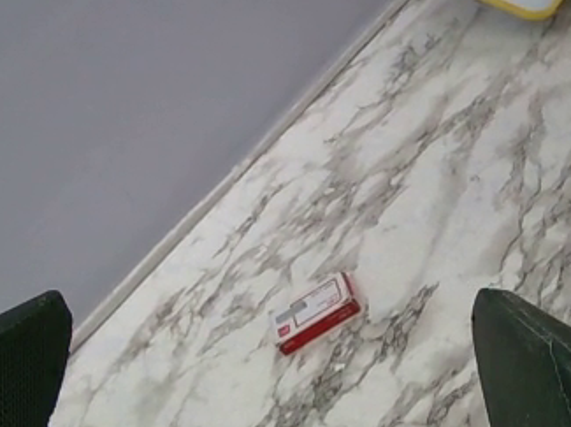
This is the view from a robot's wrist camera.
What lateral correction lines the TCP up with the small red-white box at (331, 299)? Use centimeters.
right: 2.9
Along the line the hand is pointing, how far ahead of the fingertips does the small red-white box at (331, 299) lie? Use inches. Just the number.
8.1
